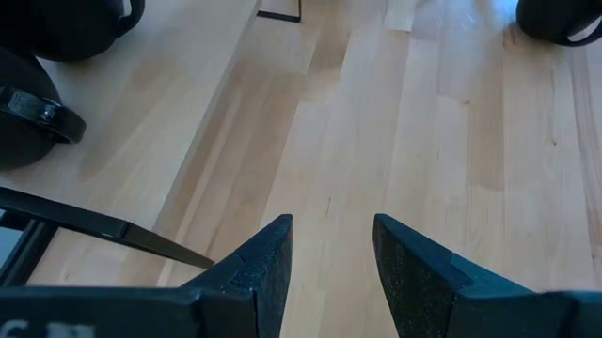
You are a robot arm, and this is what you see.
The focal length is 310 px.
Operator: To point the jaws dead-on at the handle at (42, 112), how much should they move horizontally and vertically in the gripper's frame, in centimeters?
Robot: left: 17.9 centimeters; up: 2.6 centimeters
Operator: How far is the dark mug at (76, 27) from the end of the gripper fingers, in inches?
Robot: about 10.5 inches
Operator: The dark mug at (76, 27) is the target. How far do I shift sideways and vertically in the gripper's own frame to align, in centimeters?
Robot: left: 19.2 centimeters; up: 8.2 centimeters
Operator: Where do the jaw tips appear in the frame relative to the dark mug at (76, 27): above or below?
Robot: below
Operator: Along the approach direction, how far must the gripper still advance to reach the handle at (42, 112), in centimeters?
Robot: about 9.9 centimeters
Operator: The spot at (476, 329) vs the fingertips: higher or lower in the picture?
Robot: lower
